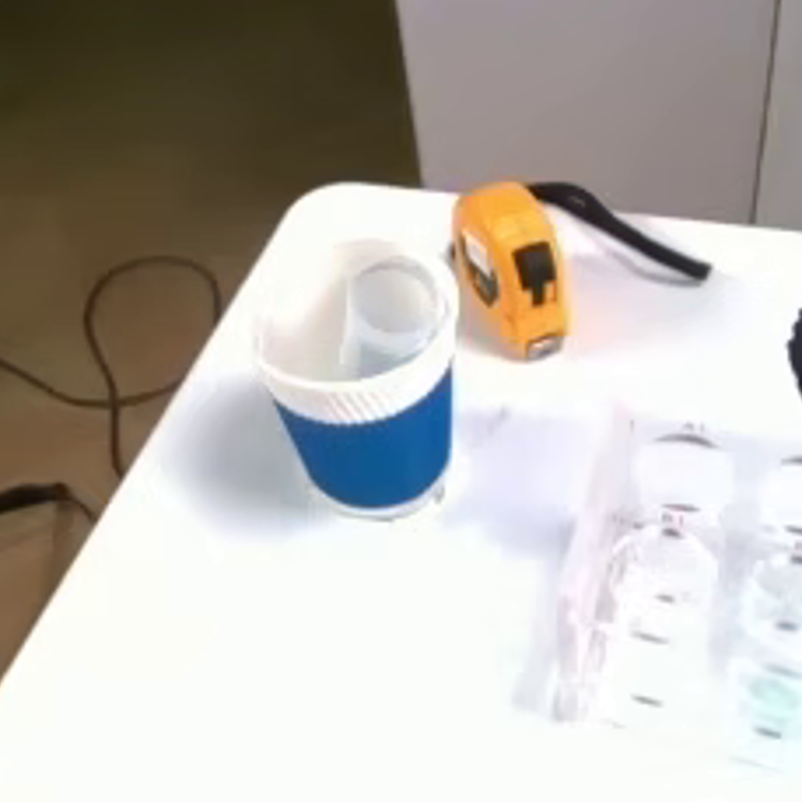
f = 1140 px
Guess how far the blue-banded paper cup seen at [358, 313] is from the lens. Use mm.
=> 409 millimetres
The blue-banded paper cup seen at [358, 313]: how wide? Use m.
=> 0.065 metres
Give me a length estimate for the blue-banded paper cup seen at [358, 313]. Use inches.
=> 4.1 inches
